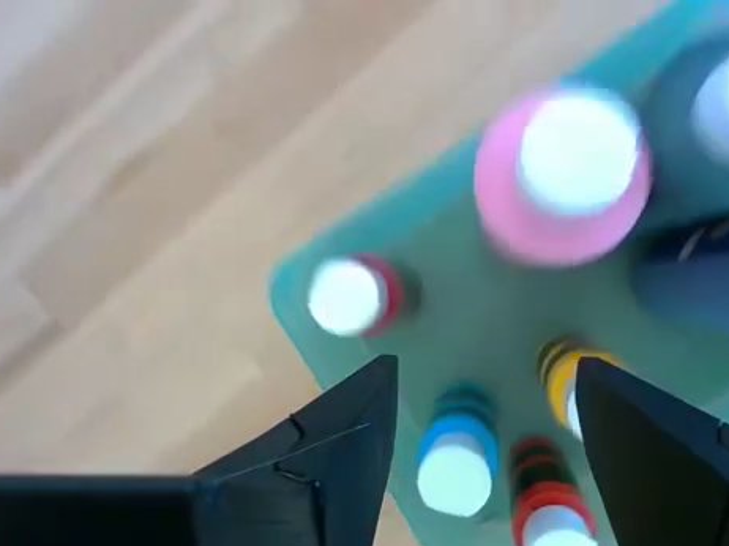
Left/right direction to push the small blue white-capped paint bottle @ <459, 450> to the white cap @ <579, 149>: right.
The depth of the small blue white-capped paint bottle relative to the white cap @ <579, 149>, from the camera's perspective: farther.
In image terms, the vertical direction the small blue white-capped paint bottle must move to reach the white cap @ <579, 149> is up.
